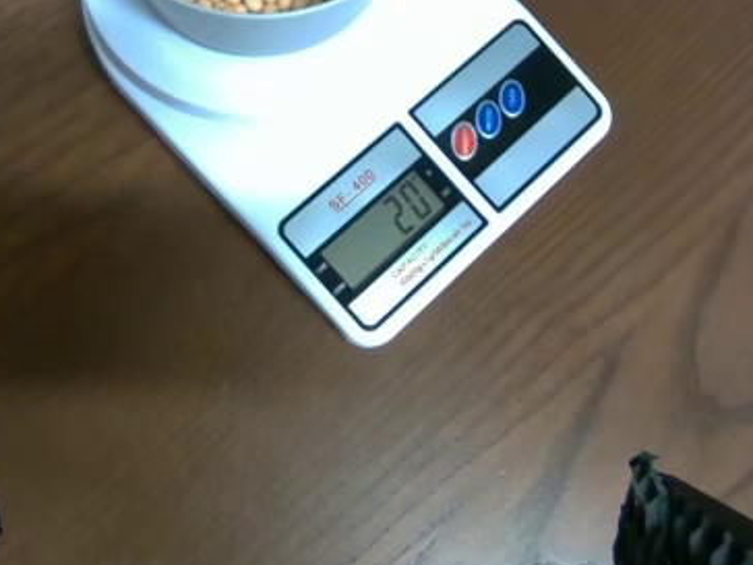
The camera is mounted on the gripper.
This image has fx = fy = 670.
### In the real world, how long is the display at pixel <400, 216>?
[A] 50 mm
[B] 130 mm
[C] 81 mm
A

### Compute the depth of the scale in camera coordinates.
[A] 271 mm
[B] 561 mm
A

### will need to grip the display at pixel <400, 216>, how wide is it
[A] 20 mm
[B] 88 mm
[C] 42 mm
A

